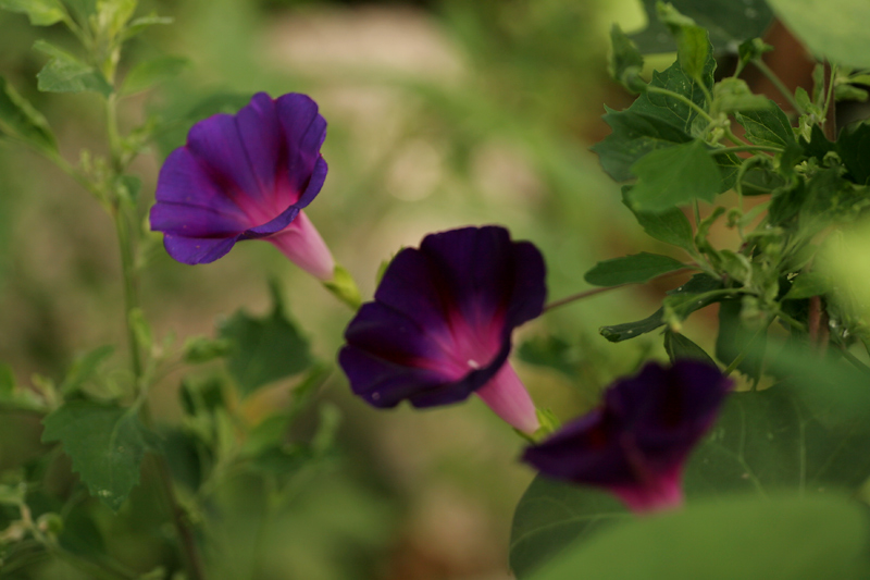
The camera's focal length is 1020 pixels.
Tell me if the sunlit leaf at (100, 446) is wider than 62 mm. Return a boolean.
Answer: False
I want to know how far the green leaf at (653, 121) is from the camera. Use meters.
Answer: Roughly 0.272 m from the viewpoint.
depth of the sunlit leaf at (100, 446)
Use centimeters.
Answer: Somewhere near 32.7 cm.
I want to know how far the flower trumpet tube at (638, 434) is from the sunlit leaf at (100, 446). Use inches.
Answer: Roughly 7.3 in in a straight line.
